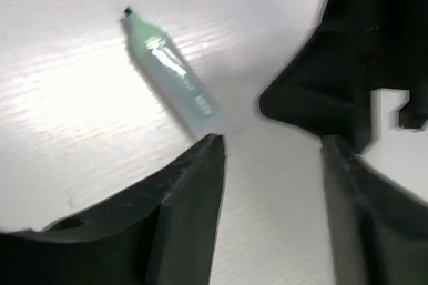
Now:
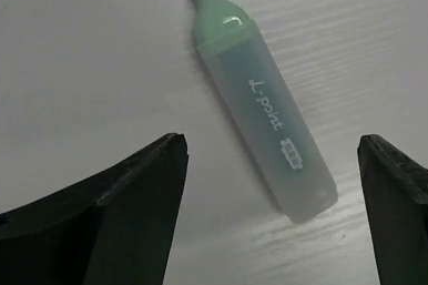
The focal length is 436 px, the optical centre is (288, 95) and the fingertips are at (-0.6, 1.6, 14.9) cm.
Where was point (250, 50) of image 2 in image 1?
[169, 49]
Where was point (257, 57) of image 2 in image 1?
[173, 53]
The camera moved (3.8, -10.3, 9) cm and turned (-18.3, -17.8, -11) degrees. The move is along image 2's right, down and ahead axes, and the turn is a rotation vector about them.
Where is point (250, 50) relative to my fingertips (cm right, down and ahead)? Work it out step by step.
Same point in image 1: (169, 49)
Lens distortion: small
Corrected for the turn = (169, 49) rotated by (18.3, 17.8, 11) degrees = (329, -109)
Disparity in y = -109 - 50 = -159 px
Pixels from centre = -109 - 95 = -204 px
Depth = (focal length × move down - pixels from centre × move ahead) / disparity = (436 × (-10.3) - (-204) × 9) / (-159) = (-4490.8 - (-1836)) / (-159) = -2654.8 / (-159) = 16.7 cm
Right of the camera = (x - centre x) × depth / focal length = (250 - 288) × 16.7 / 436 = -1.5 cm
Down from the camera = (y - centre y) × depth / focal length = (50 - 95) × 16.7 / 436 = -1.7 cm
Offset = (right, down, depth) - fingertips = (-1.5, -1.7, 16.7) - (-0.6, 1.6, 14.9) = (-0.9, -3.3, 1.8) cm
Between the fingers? no
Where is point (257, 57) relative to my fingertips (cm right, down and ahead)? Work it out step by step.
Same point in image 1: (173, 53)
Lens distortion: small
Corrected for the turn = (173, 53) rotated by (18.3, 17.8, 11) degrees = (332, -104)
Disparity in y = -104 - 57 = -161 px
Pixels from centre = -104 - 95 = -199 px
Depth = (focal length × move down - pixels from centre × move ahead) / disparity = (436 × (-10.3) - (-199) × 9) / (-161) = (-4490.8 - (-1791)) / (-161) = -2699.8 / (-161) = 16.8 cm
Right of the camera = (x - centre x) × depth / focal length = (257 - 288) × 16.8 / 436 = -1.2 cm
Down from the camera = (y - centre y) × depth / focal length = (57 - 95) × 16.8 / 436 = -1.5 cm
Offset = (right, down, depth) - fingertips = (-1.2, -1.5, 16.8) - (-0.6, 1.6, 14.9) = (-0.6, -3.1, 1.9) cm
Between the fingers? no
